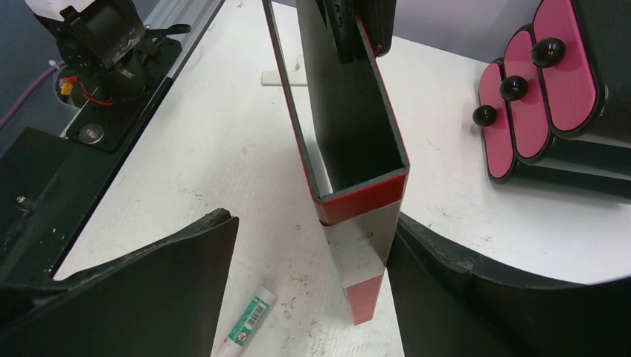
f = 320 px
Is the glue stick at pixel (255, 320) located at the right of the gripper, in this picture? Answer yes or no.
no

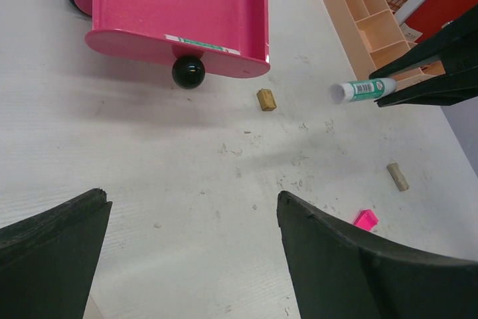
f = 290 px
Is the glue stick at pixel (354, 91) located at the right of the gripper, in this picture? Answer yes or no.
yes

